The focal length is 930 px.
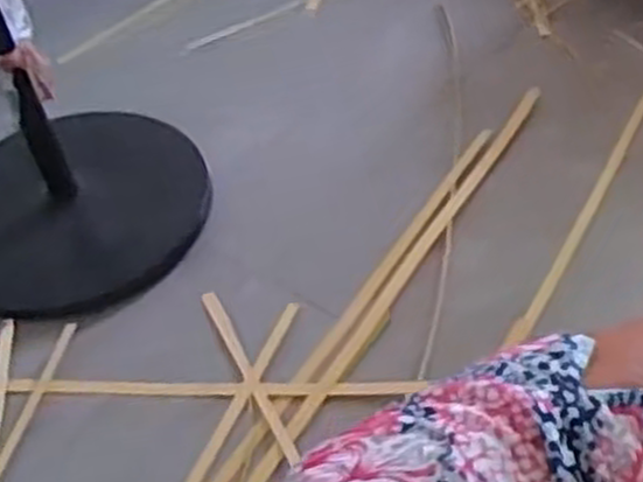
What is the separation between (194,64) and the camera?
5.120ft

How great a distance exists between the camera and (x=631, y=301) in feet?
3.287

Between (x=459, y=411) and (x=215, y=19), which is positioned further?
(x=215, y=19)

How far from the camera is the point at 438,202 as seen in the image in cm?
126.9

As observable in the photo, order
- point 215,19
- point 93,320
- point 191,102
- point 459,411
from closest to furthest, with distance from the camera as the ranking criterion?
1. point 459,411
2. point 93,320
3. point 191,102
4. point 215,19

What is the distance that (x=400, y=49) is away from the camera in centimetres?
152.8

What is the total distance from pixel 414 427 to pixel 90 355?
0.962 m

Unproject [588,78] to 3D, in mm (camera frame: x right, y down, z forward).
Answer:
(418, -255, 1417)

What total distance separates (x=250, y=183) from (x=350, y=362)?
33.3 cm

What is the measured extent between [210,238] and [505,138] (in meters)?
0.445

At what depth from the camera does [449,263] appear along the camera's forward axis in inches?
47.74

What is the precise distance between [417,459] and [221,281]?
96.5 centimetres

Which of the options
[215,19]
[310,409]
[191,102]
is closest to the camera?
[310,409]

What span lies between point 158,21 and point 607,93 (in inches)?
31.15

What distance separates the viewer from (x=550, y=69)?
4.759ft

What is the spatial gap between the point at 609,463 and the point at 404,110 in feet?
3.941

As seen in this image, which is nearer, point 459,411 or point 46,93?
point 459,411

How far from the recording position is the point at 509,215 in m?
1.274

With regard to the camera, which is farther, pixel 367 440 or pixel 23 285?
pixel 23 285

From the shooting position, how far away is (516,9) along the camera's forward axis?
1586 mm

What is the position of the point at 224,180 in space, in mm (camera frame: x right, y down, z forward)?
(-134, -85, 1326)

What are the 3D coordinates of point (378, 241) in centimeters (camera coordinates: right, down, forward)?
(7.7, 0.0, 124.0)

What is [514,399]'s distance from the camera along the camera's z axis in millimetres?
259
